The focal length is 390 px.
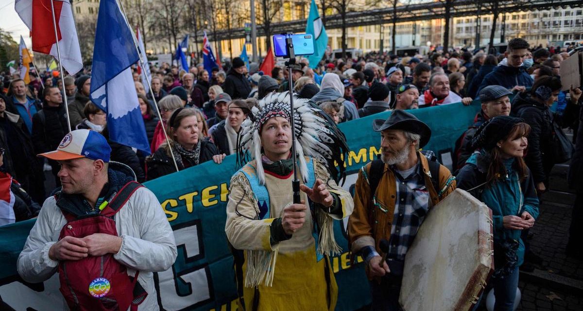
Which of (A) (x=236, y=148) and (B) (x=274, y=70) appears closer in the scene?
(A) (x=236, y=148)

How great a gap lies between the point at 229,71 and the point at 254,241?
24.1 feet

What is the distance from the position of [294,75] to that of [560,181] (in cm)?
509

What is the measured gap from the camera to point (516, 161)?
2895 mm

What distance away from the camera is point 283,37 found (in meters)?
1.83

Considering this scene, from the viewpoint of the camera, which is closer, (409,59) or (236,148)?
(236,148)

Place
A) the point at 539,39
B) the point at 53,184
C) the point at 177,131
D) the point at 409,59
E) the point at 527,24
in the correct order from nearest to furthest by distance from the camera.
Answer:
1. the point at 177,131
2. the point at 53,184
3. the point at 409,59
4. the point at 539,39
5. the point at 527,24

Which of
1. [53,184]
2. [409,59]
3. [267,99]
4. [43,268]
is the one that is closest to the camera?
[43,268]

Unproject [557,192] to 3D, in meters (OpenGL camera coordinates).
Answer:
(4.22, -0.59, -6.22)

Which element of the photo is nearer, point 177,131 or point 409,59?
point 177,131

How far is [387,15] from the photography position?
42312 mm

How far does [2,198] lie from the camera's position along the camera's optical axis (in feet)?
9.44

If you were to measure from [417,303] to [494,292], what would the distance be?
1.20 meters

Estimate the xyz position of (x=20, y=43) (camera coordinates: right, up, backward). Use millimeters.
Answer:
(-9037, 3752, -13109)

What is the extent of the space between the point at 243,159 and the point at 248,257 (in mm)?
687

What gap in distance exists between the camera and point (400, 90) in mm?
5172

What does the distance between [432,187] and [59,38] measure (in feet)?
10.6

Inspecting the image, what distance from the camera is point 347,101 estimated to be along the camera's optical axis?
5.65m

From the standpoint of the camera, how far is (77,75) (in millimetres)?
18422

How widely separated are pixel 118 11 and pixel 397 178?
2.81m

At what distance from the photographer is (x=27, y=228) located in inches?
100

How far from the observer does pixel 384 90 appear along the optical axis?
19.0 feet

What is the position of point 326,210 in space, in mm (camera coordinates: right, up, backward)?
(202, -313, -2250)
